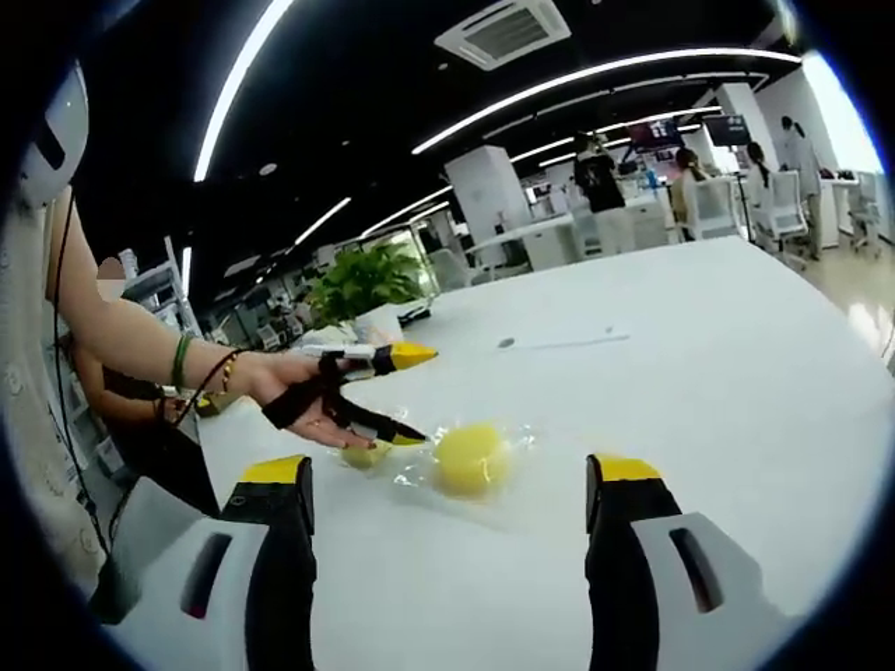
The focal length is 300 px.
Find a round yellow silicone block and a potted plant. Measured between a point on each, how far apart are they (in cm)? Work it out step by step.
Round yellow silicone block: at (470, 453), depth ≈ 28.4 cm
Potted plant: at (361, 290), depth ≈ 79.5 cm
Difference in the image plane ≈ 35.8 cm
Depth difference = 79.5 − 28.4 = 51.1 cm
Total distance = √(difference in the image plane² + depth difference²) = √(35.8² + 51.1²) = 62.4 cm
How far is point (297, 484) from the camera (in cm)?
8.2
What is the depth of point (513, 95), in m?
2.94
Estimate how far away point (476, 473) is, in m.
0.26
